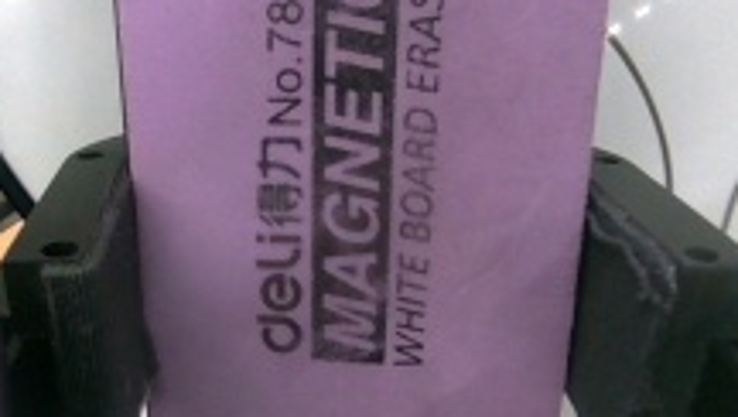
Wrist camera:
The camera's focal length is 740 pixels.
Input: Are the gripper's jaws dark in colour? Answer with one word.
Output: Yes
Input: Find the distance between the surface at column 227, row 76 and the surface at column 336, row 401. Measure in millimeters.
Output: 46 mm
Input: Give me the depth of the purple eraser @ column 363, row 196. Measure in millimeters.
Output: 94 mm
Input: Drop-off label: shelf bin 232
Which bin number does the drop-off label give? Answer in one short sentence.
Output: The label gives bin 232.
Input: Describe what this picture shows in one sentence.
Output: A purple deli magnetic white board eraser with dark printing is positioned between two black gripper jaws.
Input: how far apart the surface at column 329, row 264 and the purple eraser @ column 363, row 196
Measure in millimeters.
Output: 10 mm
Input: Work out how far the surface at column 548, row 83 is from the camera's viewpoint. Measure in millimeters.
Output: 91 mm
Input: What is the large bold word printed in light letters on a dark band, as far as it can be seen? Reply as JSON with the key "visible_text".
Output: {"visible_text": "MAGNETIC"}
